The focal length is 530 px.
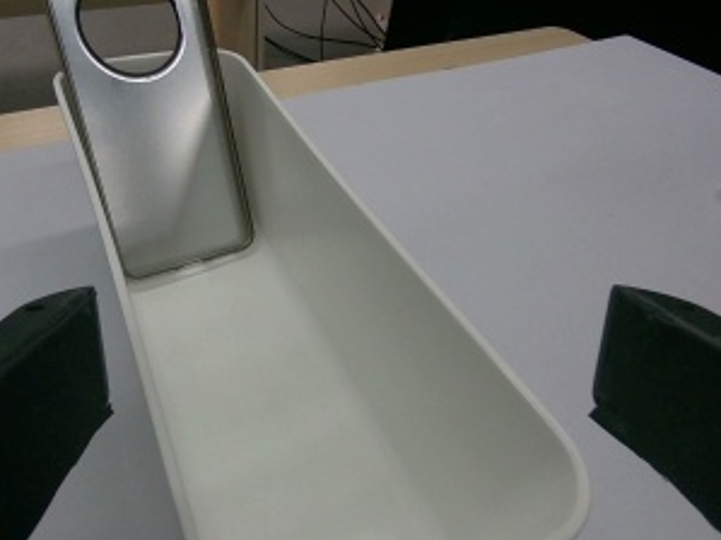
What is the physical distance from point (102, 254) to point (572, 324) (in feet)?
0.90

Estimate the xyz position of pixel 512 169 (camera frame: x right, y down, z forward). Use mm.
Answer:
(116, -78, 419)

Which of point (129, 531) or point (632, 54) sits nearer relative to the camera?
point (129, 531)

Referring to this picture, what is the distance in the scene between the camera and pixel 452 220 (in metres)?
0.36

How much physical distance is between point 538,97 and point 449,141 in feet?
0.46

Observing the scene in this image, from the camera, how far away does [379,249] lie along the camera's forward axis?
19.5 cm

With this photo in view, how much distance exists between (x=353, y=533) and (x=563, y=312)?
180 mm

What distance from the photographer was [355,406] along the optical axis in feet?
0.80

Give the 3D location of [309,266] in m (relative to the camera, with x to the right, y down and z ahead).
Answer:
(-0.025, -0.002, 0.256)

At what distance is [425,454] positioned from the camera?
20.2 cm

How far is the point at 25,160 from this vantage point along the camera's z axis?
0.35m

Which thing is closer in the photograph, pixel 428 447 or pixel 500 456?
pixel 500 456

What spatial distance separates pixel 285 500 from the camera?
210 millimetres

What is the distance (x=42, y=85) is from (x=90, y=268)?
183.9 centimetres

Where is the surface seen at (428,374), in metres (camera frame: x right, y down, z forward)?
(0.023, 0.037, 0.188)

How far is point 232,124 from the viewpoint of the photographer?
0.977ft

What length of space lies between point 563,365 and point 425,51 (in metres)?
0.46

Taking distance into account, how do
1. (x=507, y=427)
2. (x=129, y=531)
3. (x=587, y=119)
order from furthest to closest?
(x=587, y=119) > (x=129, y=531) > (x=507, y=427)

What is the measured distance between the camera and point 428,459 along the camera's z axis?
202 mm

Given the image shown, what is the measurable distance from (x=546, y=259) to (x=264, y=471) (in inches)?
8.83

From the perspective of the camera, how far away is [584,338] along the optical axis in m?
0.30

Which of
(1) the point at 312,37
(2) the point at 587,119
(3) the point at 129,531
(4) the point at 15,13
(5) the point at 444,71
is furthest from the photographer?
(1) the point at 312,37

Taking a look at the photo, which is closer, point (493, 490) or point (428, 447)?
point (493, 490)
